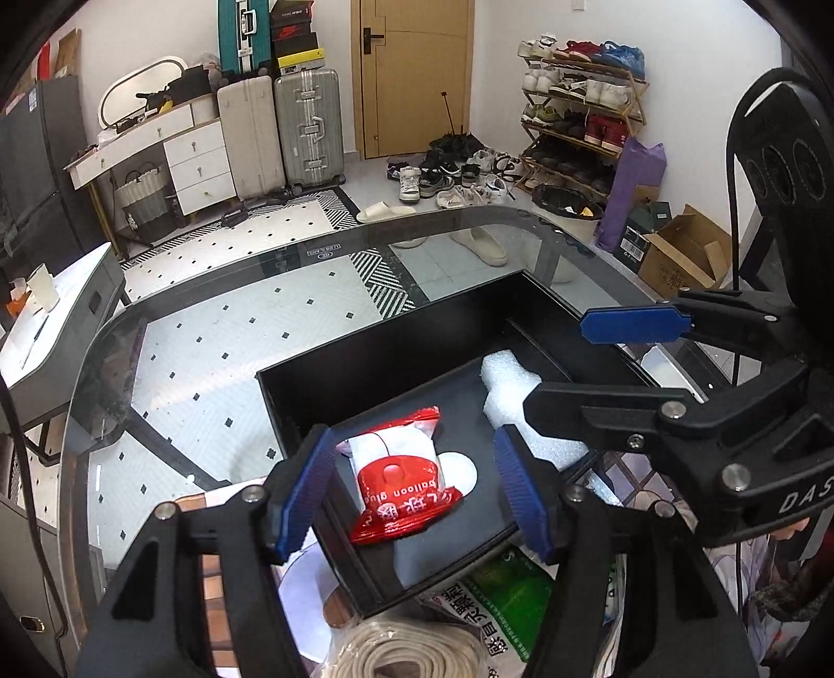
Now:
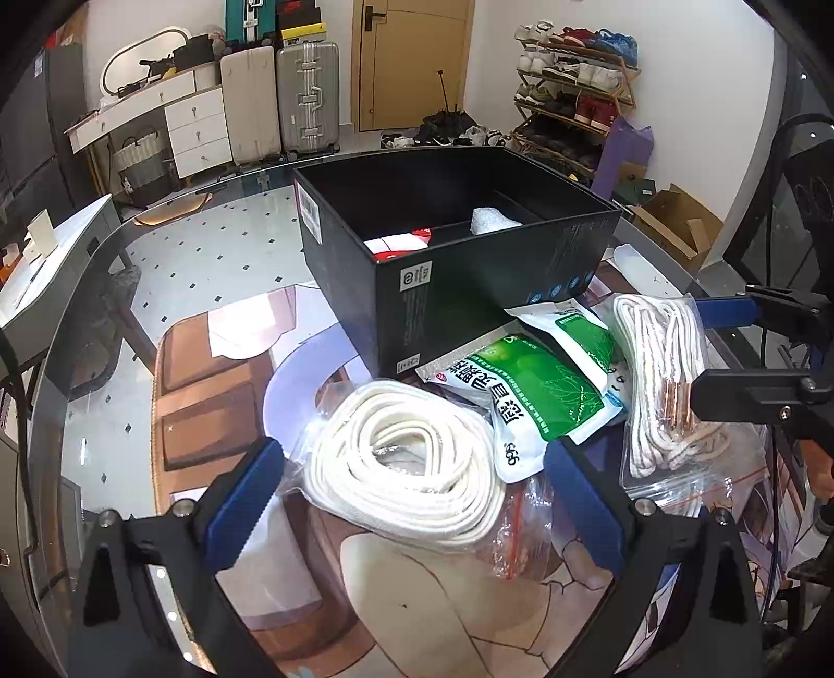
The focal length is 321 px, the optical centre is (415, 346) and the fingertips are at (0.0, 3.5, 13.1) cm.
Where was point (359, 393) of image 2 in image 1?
[361, 633]
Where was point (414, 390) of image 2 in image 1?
[410, 628]
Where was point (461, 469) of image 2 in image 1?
out of view
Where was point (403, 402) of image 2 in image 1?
[400, 639]
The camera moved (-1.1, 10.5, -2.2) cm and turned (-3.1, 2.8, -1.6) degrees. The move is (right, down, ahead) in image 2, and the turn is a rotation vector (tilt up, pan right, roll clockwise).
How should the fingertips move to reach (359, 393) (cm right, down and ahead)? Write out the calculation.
Same point in image 1: (361, 633)
Lens distortion: too large to triangulate
Depth ~ 12.9 cm
Right of the camera = (x - centre x) * depth / focal length = (359 - 415) * 12.9 / 321 = -2.3 cm
Down from the camera = (y - centre y) * depth / focal length = (393 - 346) * 12.9 / 321 = 1.9 cm
Offset = (right, down, depth) - fingertips = (-2.3, 1.9, 12.9) - (0.0, 3.5, 13.1) = (-2.3, -1.6, -0.2) cm
Would closing now pinch that exact spot? maybe
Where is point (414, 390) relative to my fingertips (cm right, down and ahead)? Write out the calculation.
Same point in image 1: (410, 628)
Lens distortion: too large to triangulate
Depth ~ 13.3 cm
Right of the camera = (x - centre x) * depth / focal length = (414 - 415) * 13.3 / 321 = 0.0 cm
Down from the camera = (y - centre y) * depth / focal length = (390 - 346) * 13.3 / 321 = 1.8 cm
Offset = (right, down, depth) - fingertips = (0.0, 1.8, 13.3) - (0.0, 3.5, 13.1) = (0.0, -1.7, 0.2) cm
Would closing now pinch that exact spot? maybe
